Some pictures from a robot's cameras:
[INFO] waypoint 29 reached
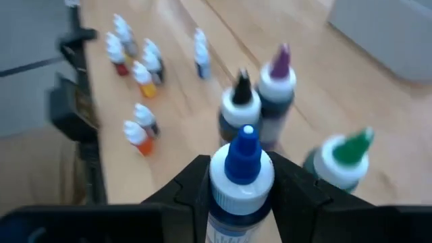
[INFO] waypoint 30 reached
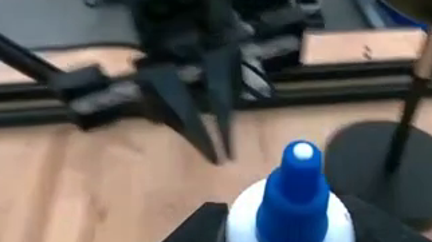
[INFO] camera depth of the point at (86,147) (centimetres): 54
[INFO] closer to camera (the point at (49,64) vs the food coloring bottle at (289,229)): food coloring bottle at (289,229)
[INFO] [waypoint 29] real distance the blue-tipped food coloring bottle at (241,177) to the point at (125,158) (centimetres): 20
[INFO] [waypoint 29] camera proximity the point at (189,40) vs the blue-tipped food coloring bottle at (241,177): blue-tipped food coloring bottle at (241,177)
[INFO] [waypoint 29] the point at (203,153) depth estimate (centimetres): 24
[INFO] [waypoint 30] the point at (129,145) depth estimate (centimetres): 54
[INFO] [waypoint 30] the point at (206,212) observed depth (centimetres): 9
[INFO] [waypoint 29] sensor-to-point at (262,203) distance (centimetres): 8
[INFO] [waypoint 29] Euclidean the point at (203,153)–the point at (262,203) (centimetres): 16
